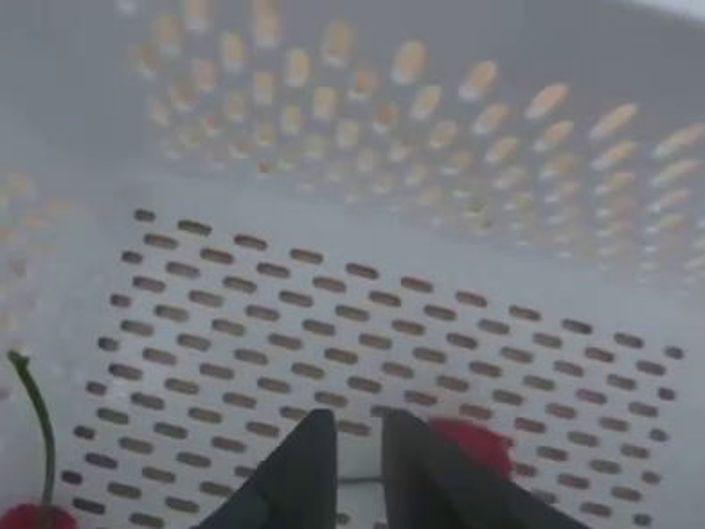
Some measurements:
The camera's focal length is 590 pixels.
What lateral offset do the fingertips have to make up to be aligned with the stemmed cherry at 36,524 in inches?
2.9 to the left
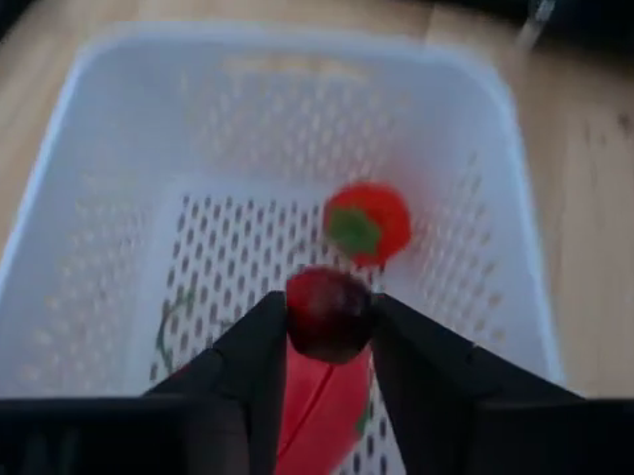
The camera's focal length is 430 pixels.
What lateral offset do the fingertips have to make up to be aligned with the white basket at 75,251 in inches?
3.4 to the left
